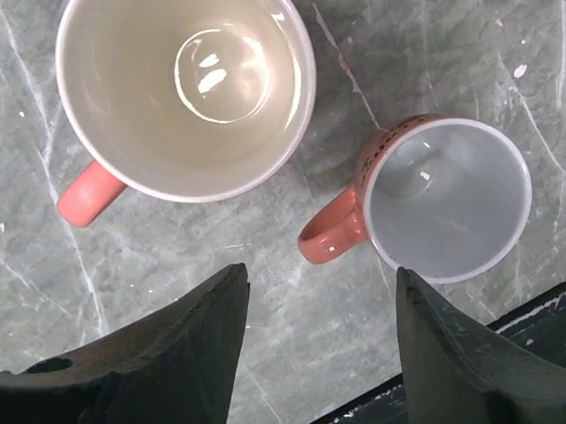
If this picture were projected onto a screen, which side would the smaller mug at (435, 199) be on for the audience in front: right or left?
Answer:
Right
An instruction says 'move ___ from the larger mug at (188, 60) to reach the smaller mug at (435, 199)' in the camera's view. Which word would make it wrong, right or left?
Answer:
Left
Suppose the larger mug at (188, 60) and a cup placed at the exact middle of the image trade positions. Which way does the larger mug at (188, 60) travel, left or right?
Answer:
Right
